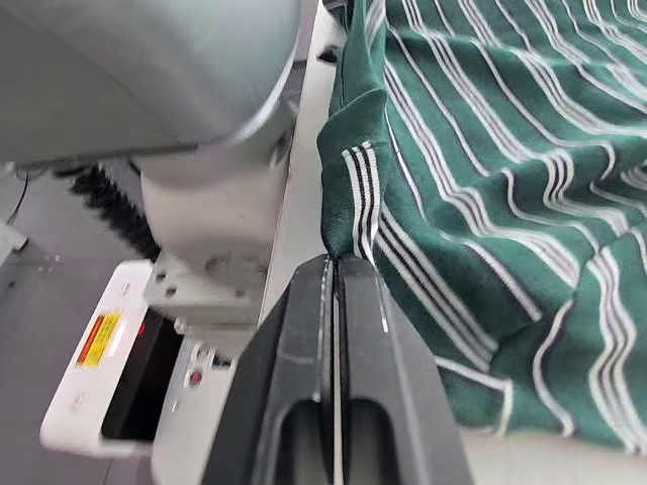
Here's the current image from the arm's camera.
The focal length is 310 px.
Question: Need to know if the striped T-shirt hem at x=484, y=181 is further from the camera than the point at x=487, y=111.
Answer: nope

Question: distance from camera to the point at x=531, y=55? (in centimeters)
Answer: approx. 17.8 cm

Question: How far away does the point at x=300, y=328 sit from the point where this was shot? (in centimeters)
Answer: approx. 6.3 cm

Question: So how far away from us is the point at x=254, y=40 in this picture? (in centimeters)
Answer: approx. 11.1 cm

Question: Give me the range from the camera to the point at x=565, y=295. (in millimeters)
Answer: approx. 111 mm

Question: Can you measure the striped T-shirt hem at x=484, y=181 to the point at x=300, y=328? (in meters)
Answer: approx. 0.120 m

